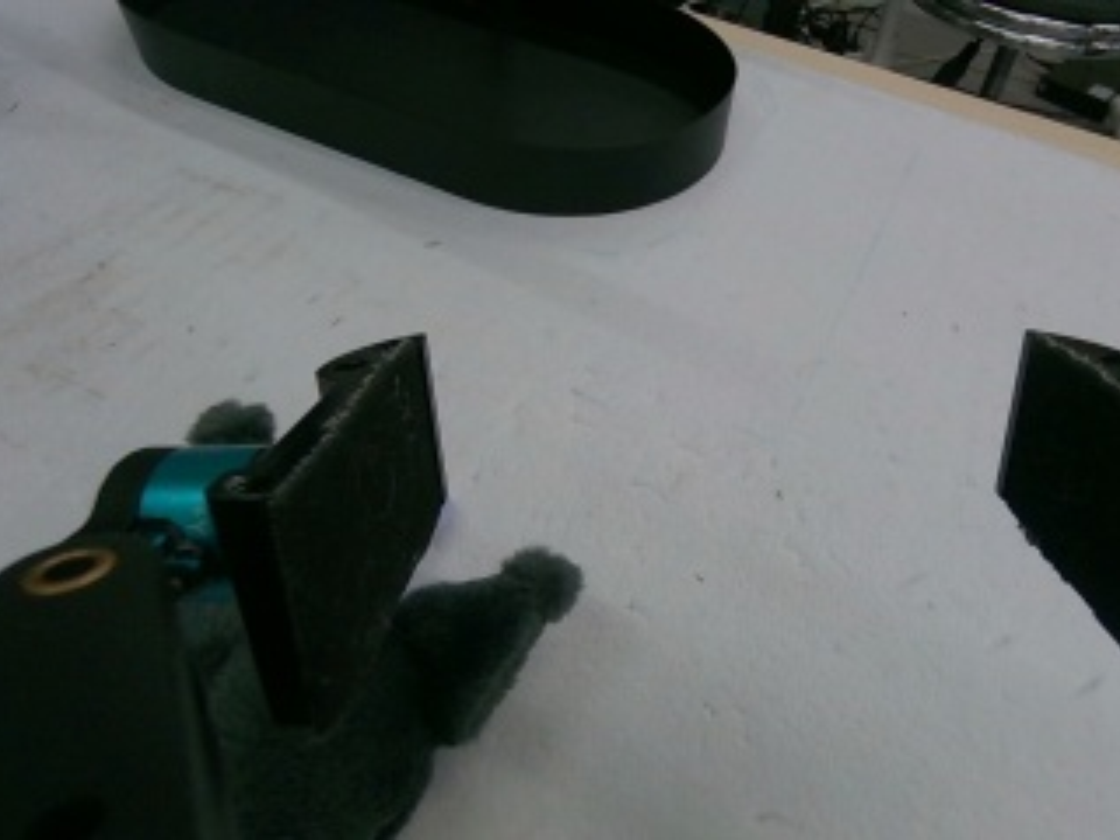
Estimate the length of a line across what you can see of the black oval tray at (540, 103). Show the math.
Physical span ≈ 21.5 cm
Edges: (225, 106), (729, 106)
Apparent span = 729 − 225 = 504 px
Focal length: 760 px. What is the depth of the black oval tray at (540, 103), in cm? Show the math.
Distance = focal length × physical span ÷ apparent span = 760 × 21.5 ÷ 504 = 32.4 cm
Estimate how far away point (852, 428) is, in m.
0.242
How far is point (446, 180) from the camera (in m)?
0.299
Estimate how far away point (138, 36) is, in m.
0.326
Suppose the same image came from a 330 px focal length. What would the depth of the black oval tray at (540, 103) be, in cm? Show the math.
Distance = focal length × physical span ÷ apparent span = 330 × 21.5 ÷ 504 = 14.1 cm
